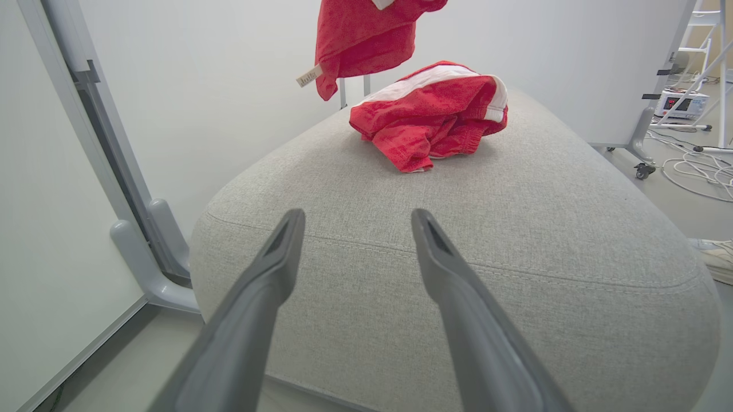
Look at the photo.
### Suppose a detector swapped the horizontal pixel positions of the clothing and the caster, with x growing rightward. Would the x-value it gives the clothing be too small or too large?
too large

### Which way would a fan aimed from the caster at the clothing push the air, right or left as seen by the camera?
left

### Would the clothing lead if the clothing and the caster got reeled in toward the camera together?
yes

